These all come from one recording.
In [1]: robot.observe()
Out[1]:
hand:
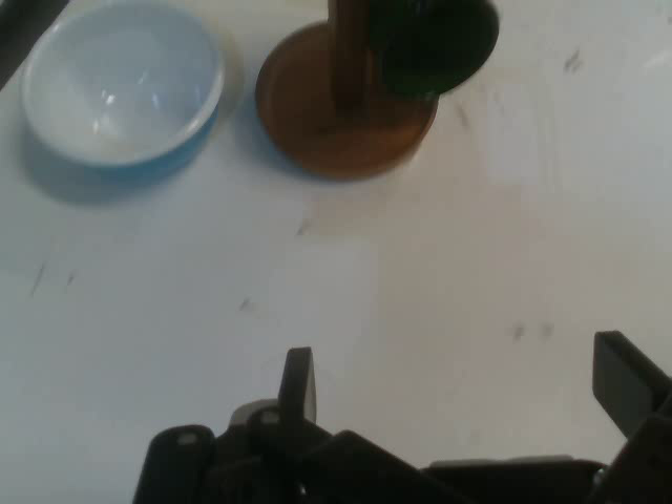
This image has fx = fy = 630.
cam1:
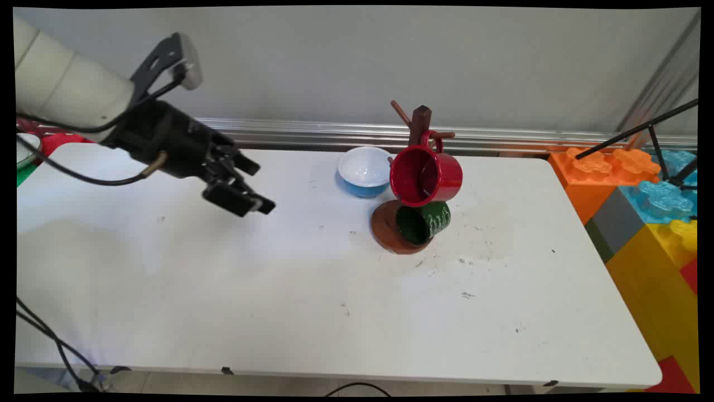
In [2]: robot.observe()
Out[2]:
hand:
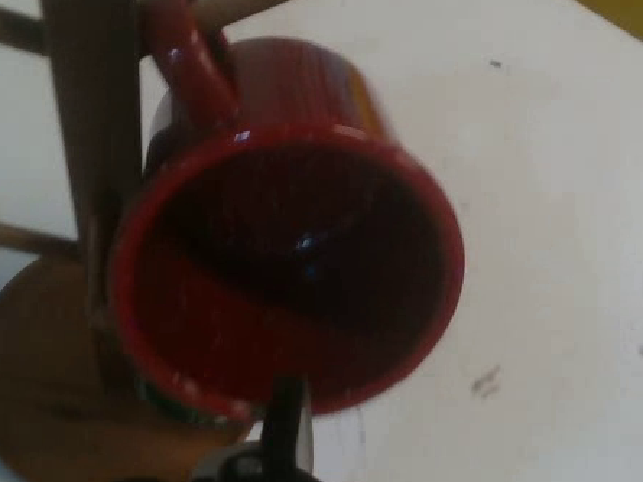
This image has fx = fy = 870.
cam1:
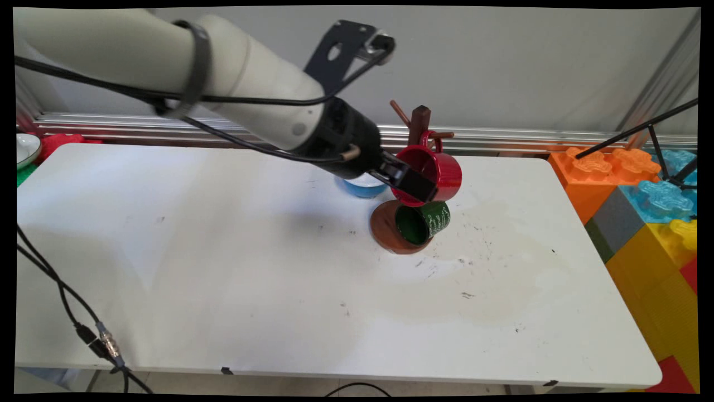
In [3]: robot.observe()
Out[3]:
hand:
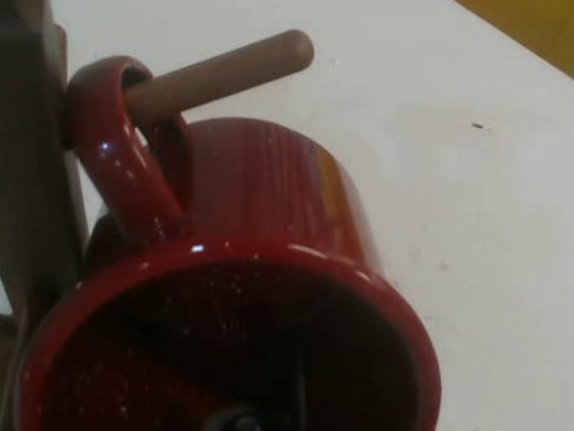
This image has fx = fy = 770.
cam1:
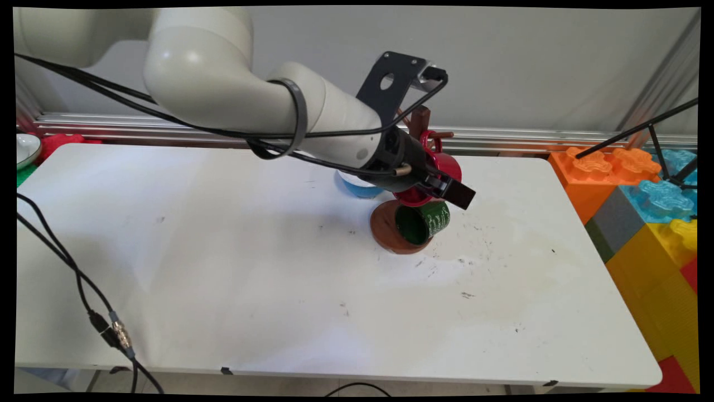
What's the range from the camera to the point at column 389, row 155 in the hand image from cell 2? I'd say 246 mm.
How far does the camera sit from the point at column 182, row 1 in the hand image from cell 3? Around 584 mm.
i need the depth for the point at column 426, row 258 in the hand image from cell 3 It's roughly 503 mm from the lens.
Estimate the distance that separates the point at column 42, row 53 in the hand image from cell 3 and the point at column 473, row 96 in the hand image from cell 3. roughly 464 mm
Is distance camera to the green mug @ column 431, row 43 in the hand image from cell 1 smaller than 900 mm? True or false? true
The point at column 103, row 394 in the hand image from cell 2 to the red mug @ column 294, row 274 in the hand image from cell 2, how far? Somewhere around 167 mm.
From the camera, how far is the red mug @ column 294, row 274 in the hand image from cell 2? About 337 mm from the camera.
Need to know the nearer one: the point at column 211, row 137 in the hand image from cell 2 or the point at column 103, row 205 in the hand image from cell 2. The point at column 211, row 137 in the hand image from cell 2 is in front.
